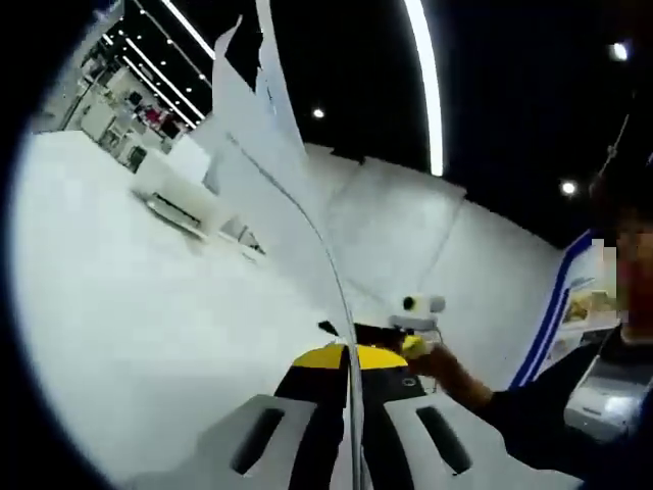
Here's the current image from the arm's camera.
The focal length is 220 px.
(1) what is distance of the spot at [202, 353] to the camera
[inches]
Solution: roughly 7.8 in
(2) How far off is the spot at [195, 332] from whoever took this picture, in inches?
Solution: roughly 8.8 in
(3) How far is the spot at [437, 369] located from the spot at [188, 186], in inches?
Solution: roughly 32.9 in
